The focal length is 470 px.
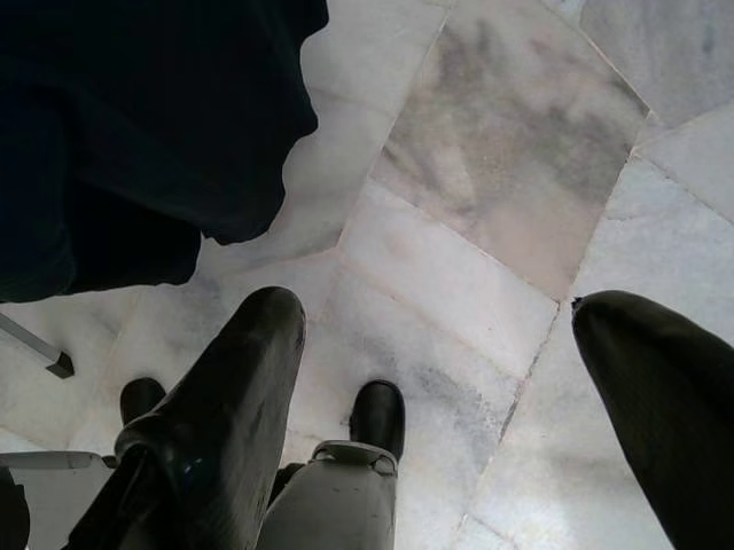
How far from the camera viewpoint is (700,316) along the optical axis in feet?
1.932

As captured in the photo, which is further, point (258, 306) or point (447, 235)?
point (447, 235)

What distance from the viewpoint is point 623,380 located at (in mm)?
83

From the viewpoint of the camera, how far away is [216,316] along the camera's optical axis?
63.3 centimetres

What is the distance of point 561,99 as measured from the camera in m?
0.629

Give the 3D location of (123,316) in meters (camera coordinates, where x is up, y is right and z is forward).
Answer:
(-0.070, -0.343, 0.640)

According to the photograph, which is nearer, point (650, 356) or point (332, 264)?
point (650, 356)

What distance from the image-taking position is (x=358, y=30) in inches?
25.88

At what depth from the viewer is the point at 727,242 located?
59.5cm

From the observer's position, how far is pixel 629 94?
62.2cm

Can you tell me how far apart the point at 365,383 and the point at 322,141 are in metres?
0.339

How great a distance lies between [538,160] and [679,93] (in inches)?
8.18

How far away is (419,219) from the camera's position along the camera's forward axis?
63.0 centimetres

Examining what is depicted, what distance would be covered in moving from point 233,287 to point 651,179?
0.583 m

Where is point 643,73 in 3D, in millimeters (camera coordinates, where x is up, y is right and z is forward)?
(262, 375, 622)

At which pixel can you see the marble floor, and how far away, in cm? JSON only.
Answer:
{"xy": [516, 173], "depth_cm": 62.5}

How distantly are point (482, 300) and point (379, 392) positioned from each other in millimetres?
183
